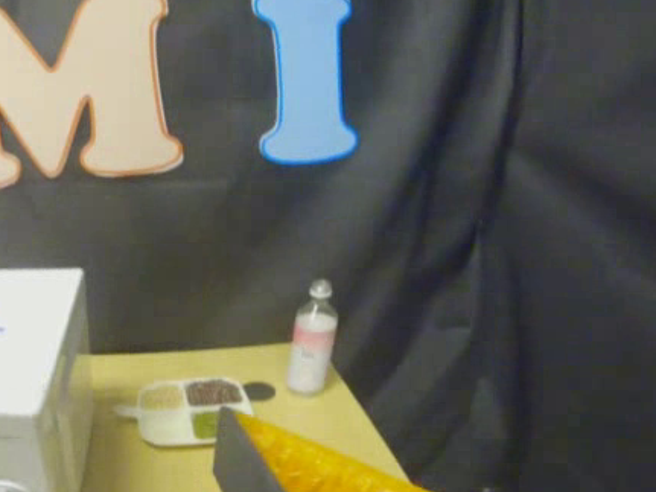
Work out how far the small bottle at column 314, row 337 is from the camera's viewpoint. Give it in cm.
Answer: About 65.8 centimetres.
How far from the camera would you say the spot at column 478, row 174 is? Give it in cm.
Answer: About 84.4 centimetres.
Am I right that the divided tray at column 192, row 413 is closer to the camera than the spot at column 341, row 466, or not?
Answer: No.
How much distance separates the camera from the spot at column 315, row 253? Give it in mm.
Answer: About 780 millimetres.
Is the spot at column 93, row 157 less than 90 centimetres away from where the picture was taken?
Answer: Yes.
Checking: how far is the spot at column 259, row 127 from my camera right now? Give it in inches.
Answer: About 26.9 inches.
